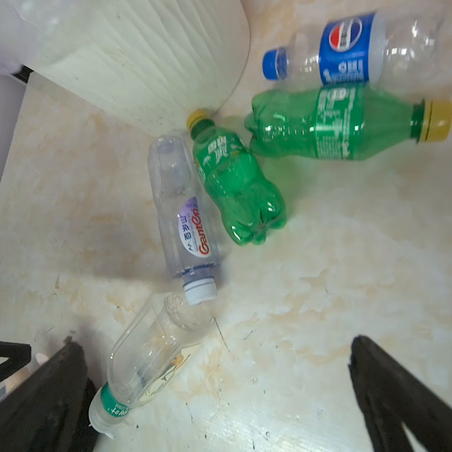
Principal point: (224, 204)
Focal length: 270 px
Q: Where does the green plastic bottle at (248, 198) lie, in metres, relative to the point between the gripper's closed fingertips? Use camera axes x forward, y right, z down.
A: (0.151, 0.029, -0.050)
